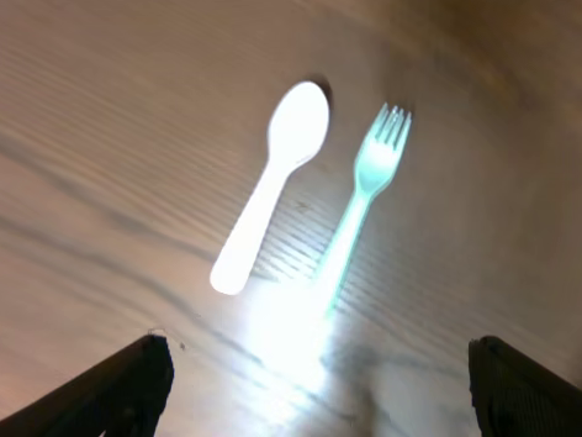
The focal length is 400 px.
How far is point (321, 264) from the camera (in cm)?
28.4
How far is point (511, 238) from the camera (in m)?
0.263
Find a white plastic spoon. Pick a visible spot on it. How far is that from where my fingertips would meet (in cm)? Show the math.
Where the fingertips would meet: at (310, 357), depth ≈ 9.5 cm
White plastic spoon: at (301, 116), depth ≈ 26.4 cm
Forward = object depth - fingertip depth = 26.4 - 9.5 = 16.9 cm
Right of the fingertips ≈ -0.8 cm
Down from the fingertips ≈ -9.9 cm
Distance = √(forward² + right² + down²) = √(16.9² + (-0.8)² + (-9.9)²) = 19.6 cm
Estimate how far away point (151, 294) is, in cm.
31.5
